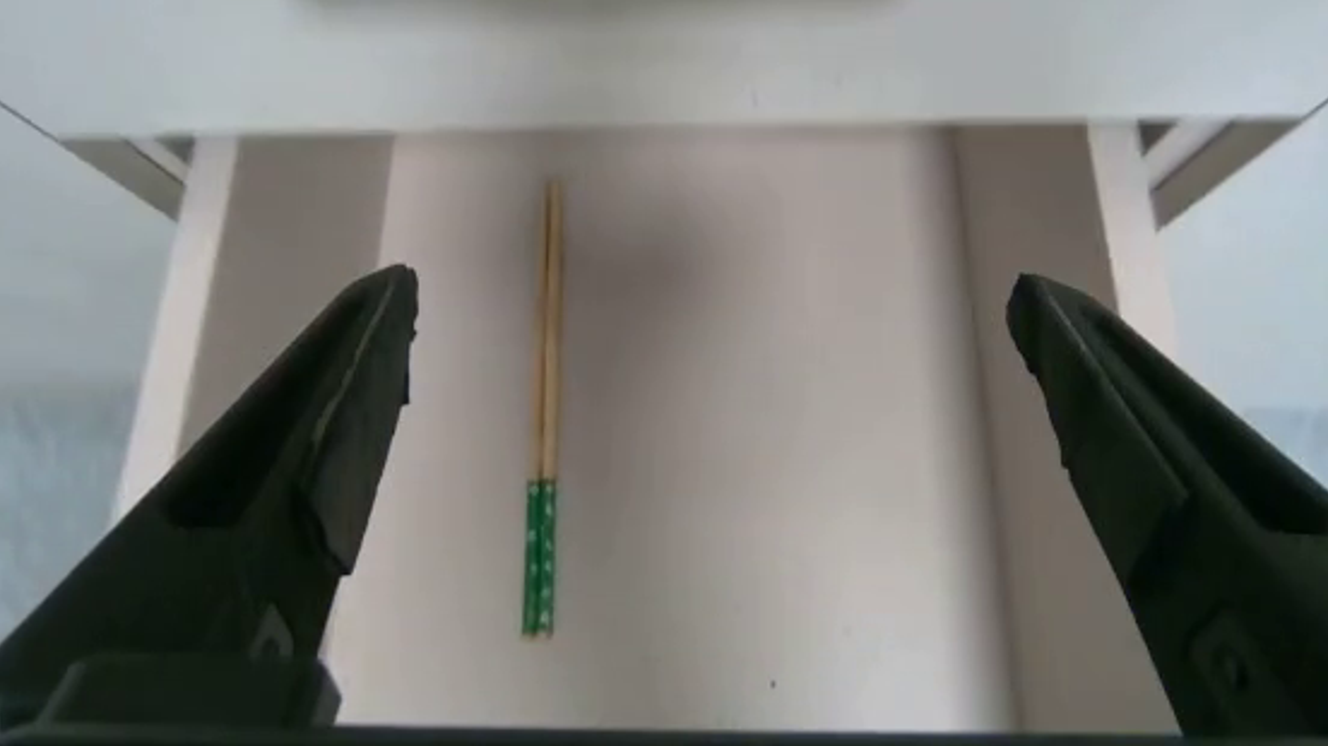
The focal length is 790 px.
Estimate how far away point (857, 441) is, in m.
0.391
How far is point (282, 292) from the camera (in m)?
0.330
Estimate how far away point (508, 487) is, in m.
0.395
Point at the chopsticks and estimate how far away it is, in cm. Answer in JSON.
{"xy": [542, 407], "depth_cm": 40.5}
